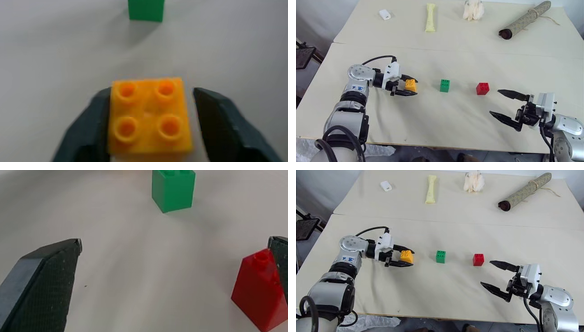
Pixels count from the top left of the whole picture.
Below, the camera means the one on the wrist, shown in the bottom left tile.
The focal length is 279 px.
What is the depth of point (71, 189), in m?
0.293
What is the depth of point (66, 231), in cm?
23.8
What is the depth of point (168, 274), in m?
0.200
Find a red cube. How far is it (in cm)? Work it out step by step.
Location: (261, 289)
Opposite edges: (247, 256), (267, 331)
Size in pixels = sqrt((267 - 247)^2 + (331 - 256)^2) = 78 px
Real size: about 4.5 cm
Depth = focal length * real size / size in pixels = 279 * 4.5 / 78 = 16.1 cm
